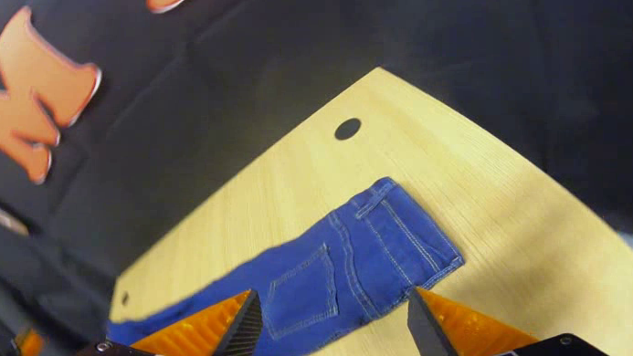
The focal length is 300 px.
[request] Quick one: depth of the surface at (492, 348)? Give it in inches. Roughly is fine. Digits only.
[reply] 3
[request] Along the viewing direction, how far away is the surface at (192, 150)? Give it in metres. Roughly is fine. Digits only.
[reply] 0.54
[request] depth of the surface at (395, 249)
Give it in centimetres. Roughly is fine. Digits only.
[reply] 27
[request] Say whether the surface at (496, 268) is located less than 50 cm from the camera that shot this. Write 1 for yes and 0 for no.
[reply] 1
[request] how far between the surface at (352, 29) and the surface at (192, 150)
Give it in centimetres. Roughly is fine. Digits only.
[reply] 40
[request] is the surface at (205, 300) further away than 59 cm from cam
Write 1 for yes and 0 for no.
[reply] 0
